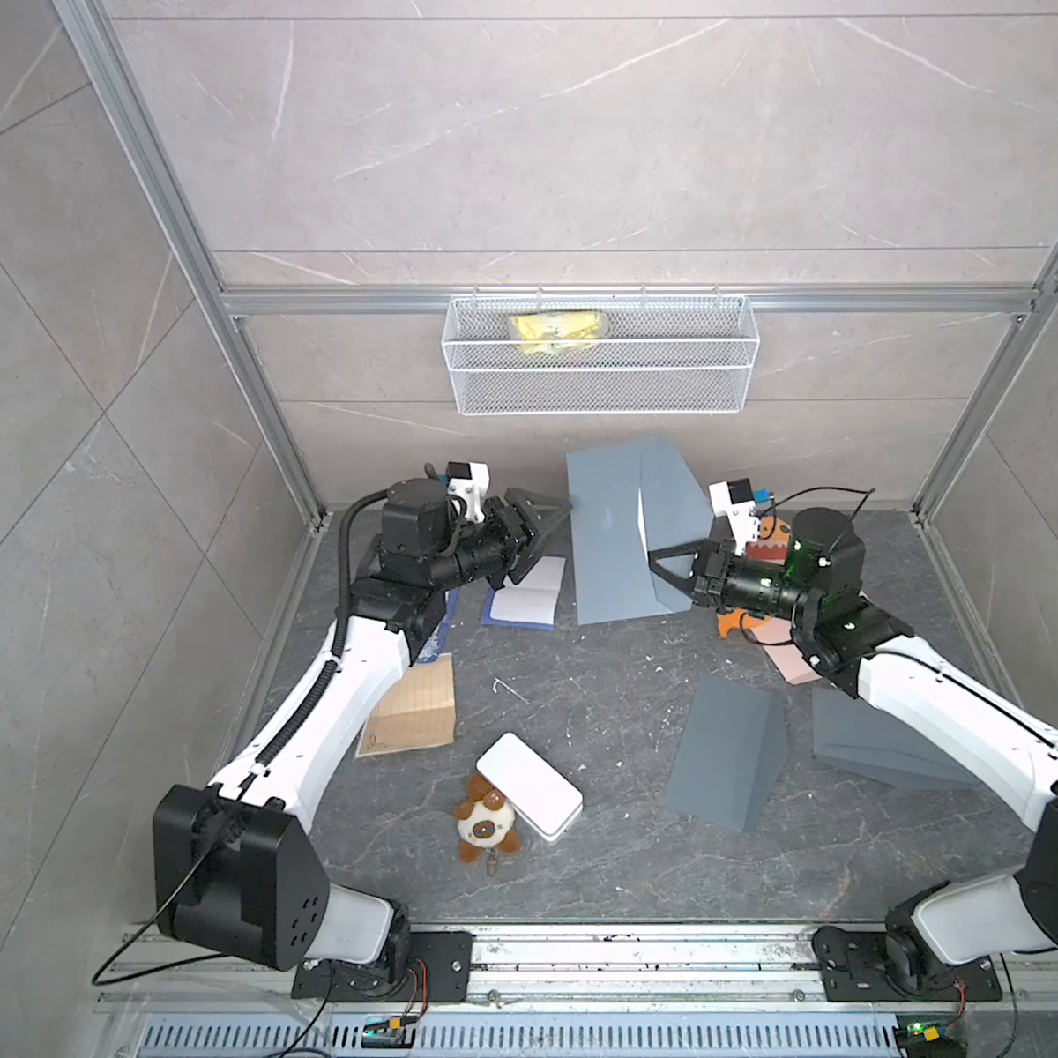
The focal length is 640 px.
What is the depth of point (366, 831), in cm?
85.6
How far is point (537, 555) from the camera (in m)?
0.78
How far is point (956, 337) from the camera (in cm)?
99.3
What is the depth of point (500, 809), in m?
0.83
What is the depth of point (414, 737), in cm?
92.7
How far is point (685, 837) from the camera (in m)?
0.85
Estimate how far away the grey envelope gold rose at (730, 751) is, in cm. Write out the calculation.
True span ~ 20.8 cm
Edges: (710, 817), (749, 685)
Span in the image = sqrt((749 - 710)**2 + (817 - 685)**2) = 138 px
Distance = focal length * true span / span in the image = 640 * 20.8 / 138 = 96.5 cm
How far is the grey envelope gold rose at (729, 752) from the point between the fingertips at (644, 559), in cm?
35.5
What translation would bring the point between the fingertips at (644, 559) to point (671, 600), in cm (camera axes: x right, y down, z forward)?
2.7, 4.6, -2.6
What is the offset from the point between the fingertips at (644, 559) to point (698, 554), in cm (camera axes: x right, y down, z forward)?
5.6, -0.6, -3.8
